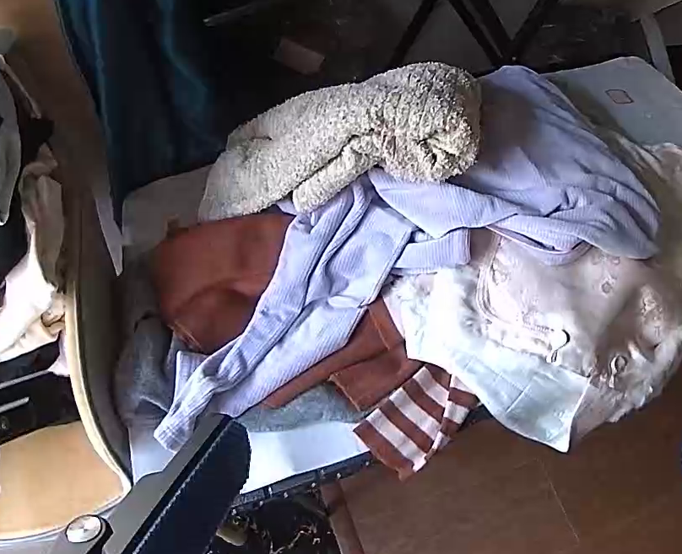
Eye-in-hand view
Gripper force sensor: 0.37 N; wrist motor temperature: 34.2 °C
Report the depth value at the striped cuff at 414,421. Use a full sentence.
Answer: The range from the camera to the striped cuff at 414,421 is 504 mm.
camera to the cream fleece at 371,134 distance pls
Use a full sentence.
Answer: The cream fleece at 371,134 has a depth from the camera of 488 mm.
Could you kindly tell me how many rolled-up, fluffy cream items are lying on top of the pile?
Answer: There is one rolled-up, fluffy cream item on top of the pile.
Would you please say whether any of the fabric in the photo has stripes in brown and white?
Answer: Yes, there is a piece of brown and white striped fabric.
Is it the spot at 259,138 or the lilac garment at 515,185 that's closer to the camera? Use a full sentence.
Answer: Of the lilac garment at 515,185 and the spot at 259,138, the one nearer the lens is the lilac garment at 515,185.
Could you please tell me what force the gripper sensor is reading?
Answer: 0.37 N
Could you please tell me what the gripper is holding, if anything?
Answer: Nothing visible
